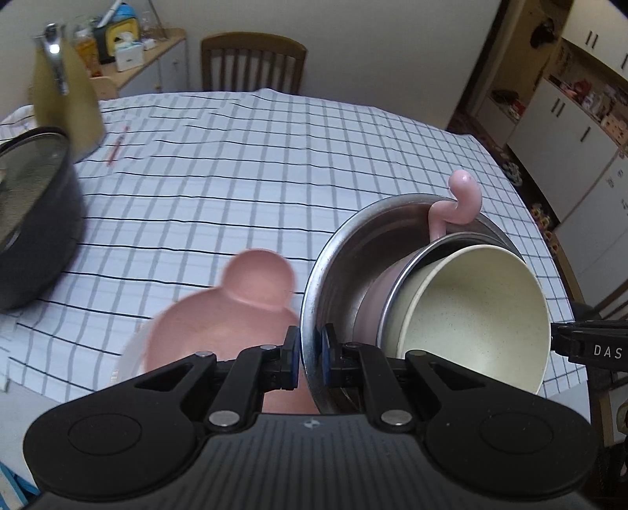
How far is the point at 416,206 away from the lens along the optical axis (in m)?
0.170

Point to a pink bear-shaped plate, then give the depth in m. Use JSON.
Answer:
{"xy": [236, 306], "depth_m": 0.268}

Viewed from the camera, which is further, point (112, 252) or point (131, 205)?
point (131, 205)

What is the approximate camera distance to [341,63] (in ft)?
3.391

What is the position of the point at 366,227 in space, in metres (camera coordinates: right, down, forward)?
(0.031, -0.019, 0.163)

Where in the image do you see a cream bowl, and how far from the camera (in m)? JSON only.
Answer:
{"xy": [479, 310], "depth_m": 0.160}

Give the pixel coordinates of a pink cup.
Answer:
(373,286)

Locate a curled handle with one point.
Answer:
[459, 200]

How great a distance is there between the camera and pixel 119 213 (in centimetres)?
35.0

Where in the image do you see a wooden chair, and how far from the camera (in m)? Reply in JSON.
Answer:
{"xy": [253, 63], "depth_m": 0.998}

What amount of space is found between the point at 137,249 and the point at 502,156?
2706mm

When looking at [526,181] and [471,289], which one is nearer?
[471,289]

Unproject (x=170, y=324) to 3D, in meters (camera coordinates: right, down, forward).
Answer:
(-0.127, 0.057, 0.243)

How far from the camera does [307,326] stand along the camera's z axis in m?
0.137

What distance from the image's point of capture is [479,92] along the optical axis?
7.591 feet

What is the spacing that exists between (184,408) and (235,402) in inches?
0.53

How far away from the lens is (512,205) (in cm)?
51.8

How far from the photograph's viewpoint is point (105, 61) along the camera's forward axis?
615 millimetres

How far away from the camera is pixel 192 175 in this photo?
16.15 inches

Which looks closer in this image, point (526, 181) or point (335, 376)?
point (335, 376)

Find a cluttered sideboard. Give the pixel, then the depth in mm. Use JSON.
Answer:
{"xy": [130, 51], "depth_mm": 558}

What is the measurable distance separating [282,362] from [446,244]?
107mm

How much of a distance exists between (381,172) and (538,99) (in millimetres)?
2378
